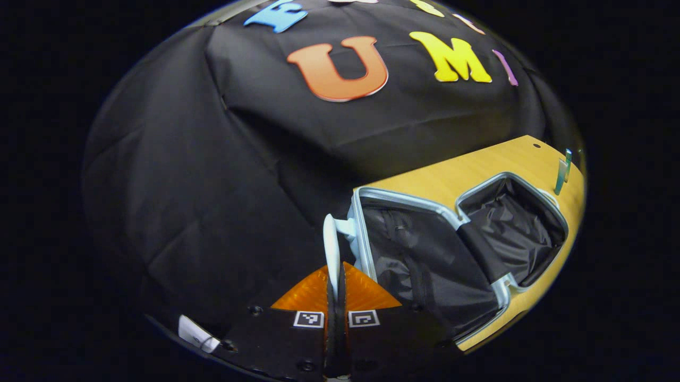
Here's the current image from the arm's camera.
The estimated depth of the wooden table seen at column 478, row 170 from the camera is 435 millimetres.
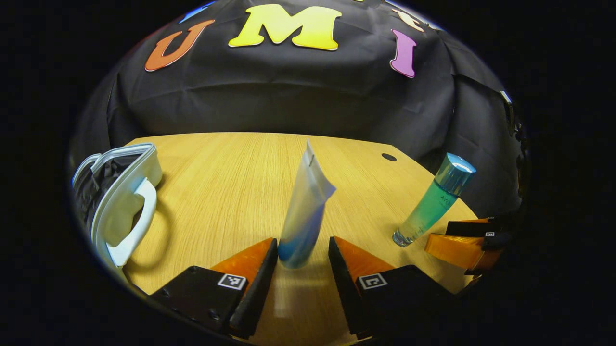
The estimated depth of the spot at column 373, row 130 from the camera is 513 millimetres.
